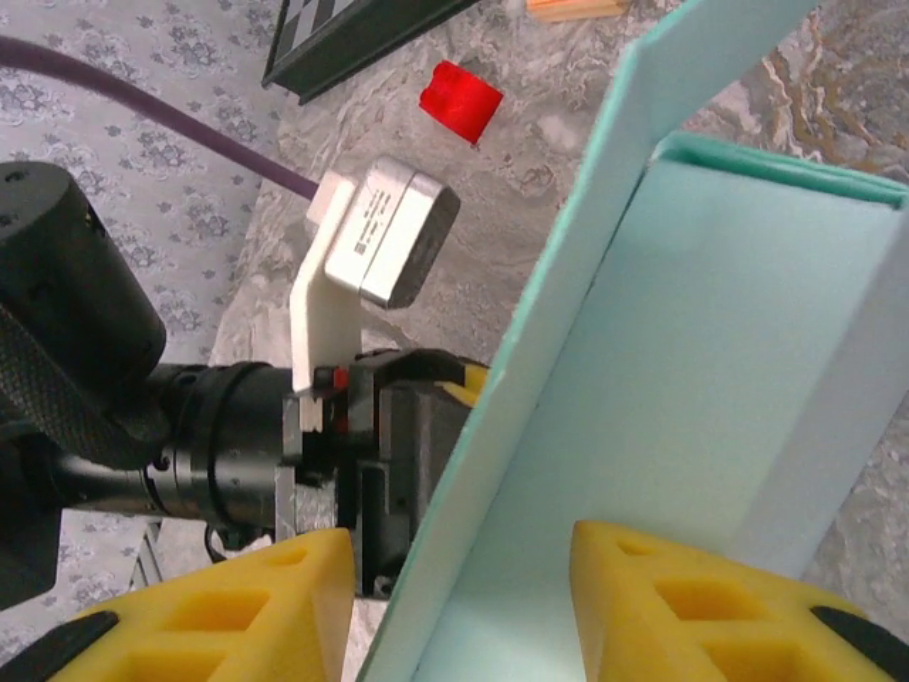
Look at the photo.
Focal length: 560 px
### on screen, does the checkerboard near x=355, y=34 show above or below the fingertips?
Above

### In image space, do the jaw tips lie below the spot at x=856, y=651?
No

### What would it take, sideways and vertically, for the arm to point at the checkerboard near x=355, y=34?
78 millimetres left; 105 millimetres up

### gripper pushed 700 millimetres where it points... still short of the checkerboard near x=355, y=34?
No

